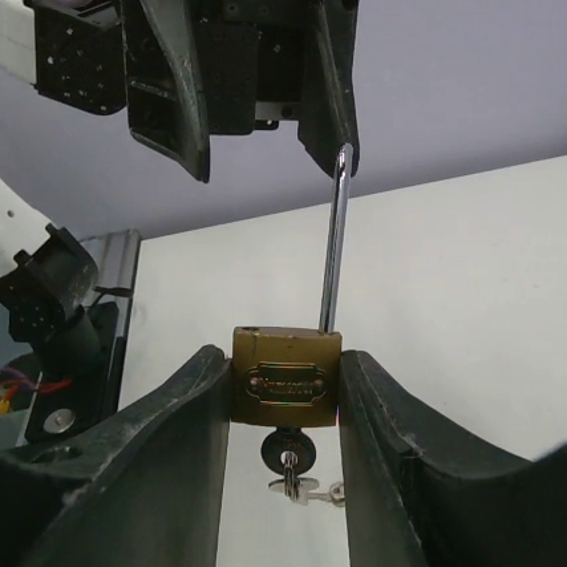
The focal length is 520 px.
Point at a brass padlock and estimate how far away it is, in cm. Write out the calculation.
Pixel: (284, 365)
Edges: (285, 427), (287, 328)
Size in the image = sqrt((287 - 285)**2 + (427 - 328)**2) = 99 px
Real size ~ 2.6 cm
Distance = focal length * real size / size in the image = 520 * 2.6 / 99 = 13.7 cm
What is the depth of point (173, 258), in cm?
72.2
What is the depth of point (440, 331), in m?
0.53
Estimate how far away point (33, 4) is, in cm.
30.3
